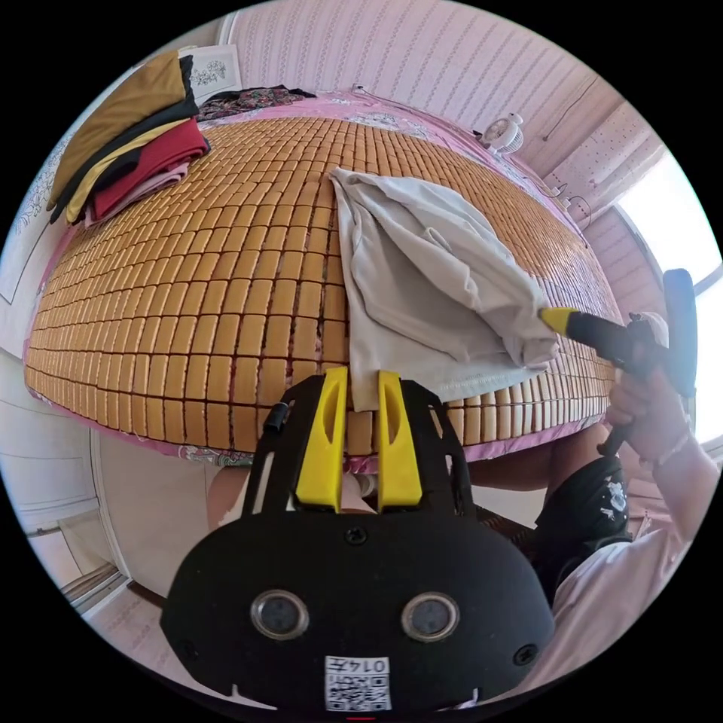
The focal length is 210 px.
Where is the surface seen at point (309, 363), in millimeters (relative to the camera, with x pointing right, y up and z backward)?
(-54, 5, -207)

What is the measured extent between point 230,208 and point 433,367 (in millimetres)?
374

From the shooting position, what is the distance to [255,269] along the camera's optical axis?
220 millimetres

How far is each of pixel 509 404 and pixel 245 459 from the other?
342 millimetres

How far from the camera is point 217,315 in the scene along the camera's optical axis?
198 mm

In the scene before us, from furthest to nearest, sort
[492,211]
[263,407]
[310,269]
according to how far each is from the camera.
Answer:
[492,211]
[310,269]
[263,407]

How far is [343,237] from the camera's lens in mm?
246

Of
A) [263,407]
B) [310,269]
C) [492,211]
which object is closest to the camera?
[263,407]

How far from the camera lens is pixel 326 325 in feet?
0.729

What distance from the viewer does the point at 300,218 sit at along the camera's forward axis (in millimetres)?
249

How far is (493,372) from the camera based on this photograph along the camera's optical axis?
0.242 m

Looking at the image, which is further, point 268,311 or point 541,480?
point 541,480

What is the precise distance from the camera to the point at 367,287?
8.98 inches

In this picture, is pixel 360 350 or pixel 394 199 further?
pixel 394 199

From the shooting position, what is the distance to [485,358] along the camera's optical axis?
9.52 inches

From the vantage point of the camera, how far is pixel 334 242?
0.830 ft

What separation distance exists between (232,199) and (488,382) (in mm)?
470

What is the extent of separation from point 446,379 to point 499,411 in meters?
0.099

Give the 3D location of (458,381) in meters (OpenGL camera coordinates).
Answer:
(0.110, -0.015, -0.233)

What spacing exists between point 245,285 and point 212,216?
165 mm

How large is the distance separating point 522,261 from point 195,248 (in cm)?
61.6

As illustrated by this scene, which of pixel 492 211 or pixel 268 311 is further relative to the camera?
pixel 492 211

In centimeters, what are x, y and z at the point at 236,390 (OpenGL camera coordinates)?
(-12.4, -2.1, -18.5)
